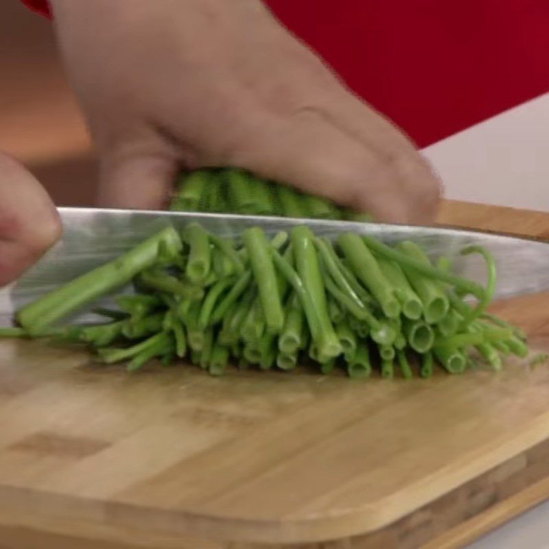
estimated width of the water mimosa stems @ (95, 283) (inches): 0.4
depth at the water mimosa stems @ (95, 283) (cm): 72.9
